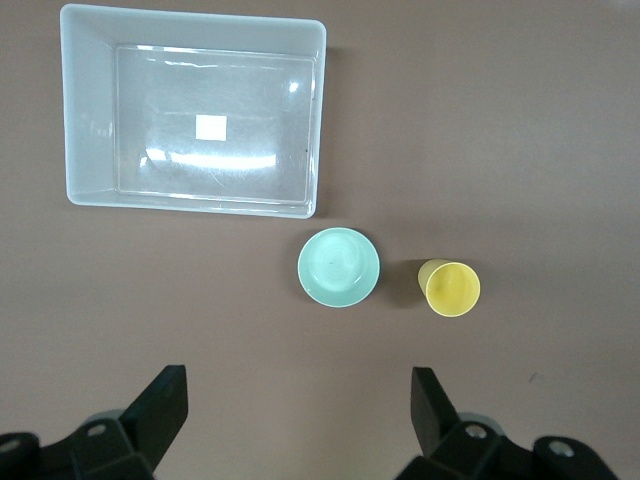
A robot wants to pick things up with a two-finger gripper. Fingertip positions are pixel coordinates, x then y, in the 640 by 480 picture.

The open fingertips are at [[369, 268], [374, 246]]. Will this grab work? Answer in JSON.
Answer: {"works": false, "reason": "too_narrow"}

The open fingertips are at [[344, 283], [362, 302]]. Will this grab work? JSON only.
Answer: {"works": true}

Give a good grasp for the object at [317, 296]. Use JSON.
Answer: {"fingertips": [[360, 260], [383, 255]]}

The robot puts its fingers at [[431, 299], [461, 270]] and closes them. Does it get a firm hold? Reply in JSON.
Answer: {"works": false, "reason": "too_narrow"}

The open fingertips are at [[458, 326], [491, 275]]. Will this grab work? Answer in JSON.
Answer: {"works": false, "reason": "slips"}

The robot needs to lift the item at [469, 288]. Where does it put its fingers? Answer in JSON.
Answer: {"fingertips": [[426, 308], [467, 260]]}

